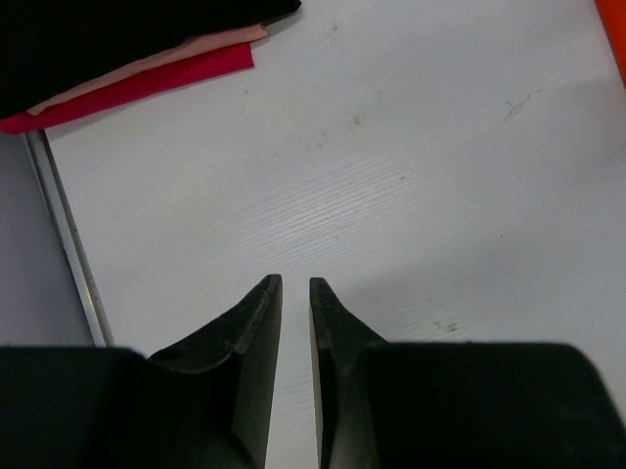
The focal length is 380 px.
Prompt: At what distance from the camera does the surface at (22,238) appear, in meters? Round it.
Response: 0.36 meters

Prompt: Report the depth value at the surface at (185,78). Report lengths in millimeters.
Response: 336 millimeters

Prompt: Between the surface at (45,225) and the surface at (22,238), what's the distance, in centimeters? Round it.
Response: 3 centimeters

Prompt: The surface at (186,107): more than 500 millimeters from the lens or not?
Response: no

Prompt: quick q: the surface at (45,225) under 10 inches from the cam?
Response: no

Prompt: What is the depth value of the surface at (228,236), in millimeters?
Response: 338 millimeters

